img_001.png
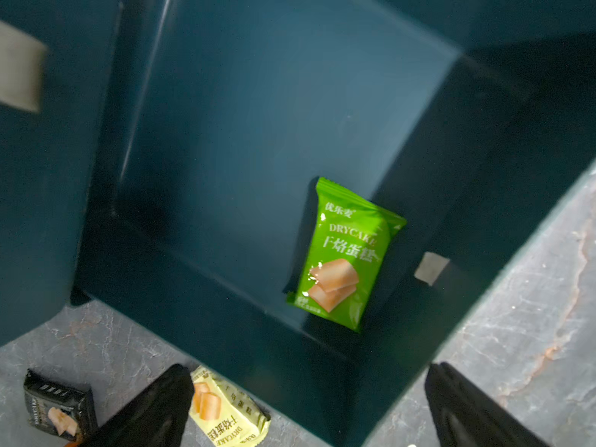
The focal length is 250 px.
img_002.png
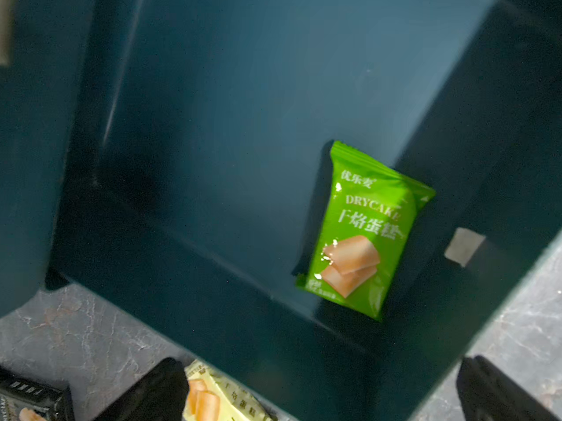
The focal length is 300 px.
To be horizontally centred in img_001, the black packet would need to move right.
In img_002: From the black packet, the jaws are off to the right as seen in the photo.
